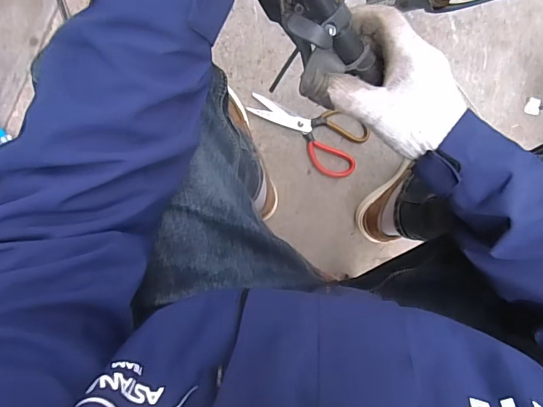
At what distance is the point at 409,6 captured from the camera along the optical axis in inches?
23.78

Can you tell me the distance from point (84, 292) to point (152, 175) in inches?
3.29

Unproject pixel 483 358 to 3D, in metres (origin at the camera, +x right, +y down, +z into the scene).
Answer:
(0.123, 0.089, 0.253)

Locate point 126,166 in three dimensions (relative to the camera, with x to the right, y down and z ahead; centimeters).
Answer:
(-9.2, -2.5, 28.9)

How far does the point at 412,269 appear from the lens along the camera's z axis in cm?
48.4

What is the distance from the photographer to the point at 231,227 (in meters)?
0.41

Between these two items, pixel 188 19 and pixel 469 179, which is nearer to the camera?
pixel 188 19

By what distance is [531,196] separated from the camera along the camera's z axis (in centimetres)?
31.8

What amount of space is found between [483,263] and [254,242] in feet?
0.69

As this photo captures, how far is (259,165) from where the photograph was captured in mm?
689

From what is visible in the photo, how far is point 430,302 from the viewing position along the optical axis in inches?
18.12

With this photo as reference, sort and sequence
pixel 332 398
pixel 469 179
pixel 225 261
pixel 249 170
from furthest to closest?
1. pixel 249 170
2. pixel 225 261
3. pixel 469 179
4. pixel 332 398

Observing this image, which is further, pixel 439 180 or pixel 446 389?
pixel 439 180

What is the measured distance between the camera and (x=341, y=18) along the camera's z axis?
12.79 inches

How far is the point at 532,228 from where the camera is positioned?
1.045 feet

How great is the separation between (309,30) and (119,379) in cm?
24.8

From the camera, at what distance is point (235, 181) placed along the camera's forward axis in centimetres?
42.0

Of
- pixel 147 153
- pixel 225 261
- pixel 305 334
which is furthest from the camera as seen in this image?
pixel 225 261

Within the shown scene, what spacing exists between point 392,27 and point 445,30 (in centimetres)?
56.3

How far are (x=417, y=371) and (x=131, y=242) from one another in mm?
196

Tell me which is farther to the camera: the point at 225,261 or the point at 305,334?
the point at 225,261

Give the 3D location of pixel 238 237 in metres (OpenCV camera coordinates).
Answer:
(-0.030, 0.031, 0.428)

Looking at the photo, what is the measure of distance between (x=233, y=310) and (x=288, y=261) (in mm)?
203
